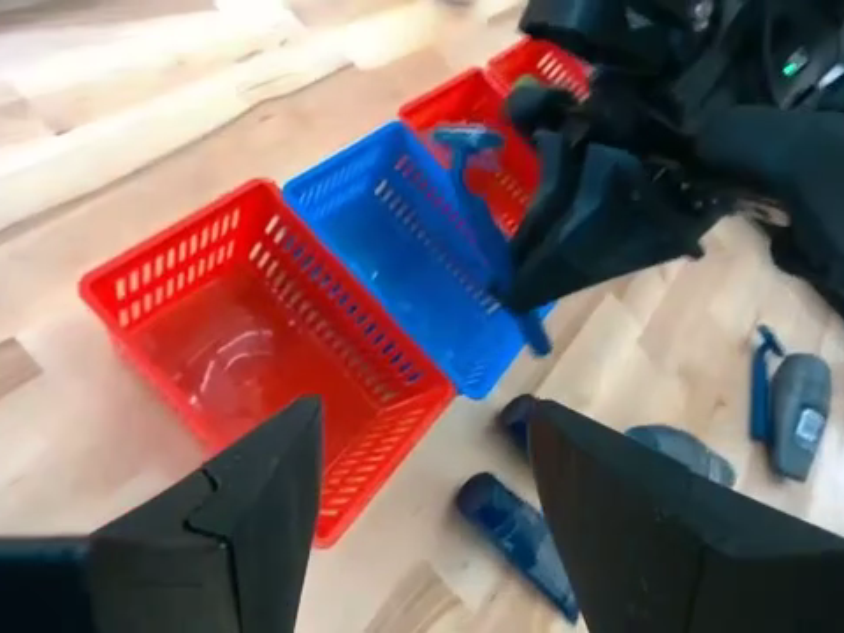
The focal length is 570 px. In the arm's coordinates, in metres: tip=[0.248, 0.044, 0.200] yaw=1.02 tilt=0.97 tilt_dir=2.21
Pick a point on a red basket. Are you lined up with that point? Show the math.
Red basket: at (243, 322)
Where the gripper would land, going straight down: (195, 555)
Error right in the picture ≈ 0.006 m
Error up in the picture ≈ 0.122 m
Picture right, in the arm's axes = (cos(yaw), sin(yaw)) = (cos(1.02), sin(1.02)) = (0.523, 0.852)
Picture up, in the arm's axes = (-sin(yaw), cos(yaw)) = (-0.852, 0.523)
Move = error right × picture right + error up × picture up = 0.006 × (0.523, 0.852) + 0.122 × (-0.852, 0.523) = (-0.101, 0.069) m
Target = tip + move = (0.248, 0.044) + (-0.101, 0.069) = (0.147, 0.113) m
Distance to move = √((-0.101)² + 0.069²) = 0.122 m
Lined up (within 0.02 m)? 0.122 ≥ 0.02, so no
